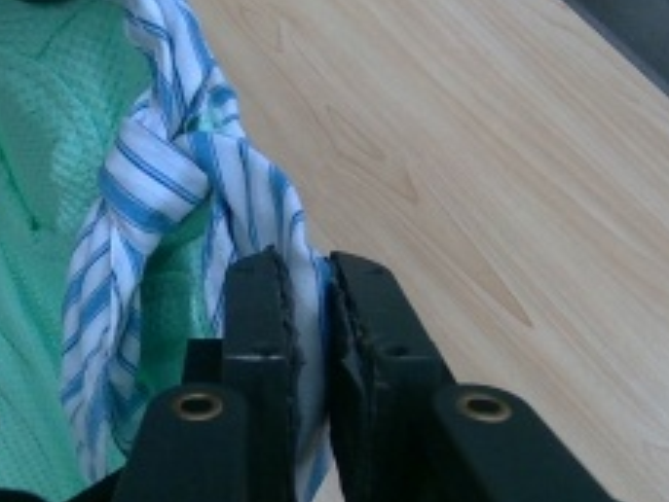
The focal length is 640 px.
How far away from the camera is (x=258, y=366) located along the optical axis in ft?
0.23

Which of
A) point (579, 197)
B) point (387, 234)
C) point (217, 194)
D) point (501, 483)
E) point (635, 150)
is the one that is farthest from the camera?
point (635, 150)

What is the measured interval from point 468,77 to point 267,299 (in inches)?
11.20

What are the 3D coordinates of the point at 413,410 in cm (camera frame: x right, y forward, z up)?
(0.9, 7.4, -1.8)

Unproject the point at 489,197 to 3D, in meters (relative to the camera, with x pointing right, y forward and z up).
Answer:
(0.070, 0.304, 0.025)

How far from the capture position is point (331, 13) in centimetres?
33.0

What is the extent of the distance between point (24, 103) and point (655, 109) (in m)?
0.34

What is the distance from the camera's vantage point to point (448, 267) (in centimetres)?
27.8

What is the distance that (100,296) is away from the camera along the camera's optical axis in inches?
3.66

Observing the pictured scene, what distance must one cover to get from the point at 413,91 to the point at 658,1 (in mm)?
1362

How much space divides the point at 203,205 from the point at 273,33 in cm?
23.3

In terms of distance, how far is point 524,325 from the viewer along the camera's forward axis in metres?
0.28

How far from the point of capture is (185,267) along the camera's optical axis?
4.11 inches

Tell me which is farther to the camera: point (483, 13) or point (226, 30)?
point (483, 13)

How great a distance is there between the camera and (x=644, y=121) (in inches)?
14.40

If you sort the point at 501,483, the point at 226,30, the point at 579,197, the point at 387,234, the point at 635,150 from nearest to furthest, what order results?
the point at 501,483, the point at 387,234, the point at 226,30, the point at 579,197, the point at 635,150

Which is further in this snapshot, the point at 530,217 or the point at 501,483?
the point at 530,217

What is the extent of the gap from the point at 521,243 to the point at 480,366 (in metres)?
0.07

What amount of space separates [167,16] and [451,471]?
0.09m

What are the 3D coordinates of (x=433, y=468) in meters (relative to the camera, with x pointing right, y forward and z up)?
(0.011, 0.072, -0.024)

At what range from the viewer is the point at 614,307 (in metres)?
0.30

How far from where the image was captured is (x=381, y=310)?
0.265 feet

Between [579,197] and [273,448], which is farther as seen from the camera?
[579,197]
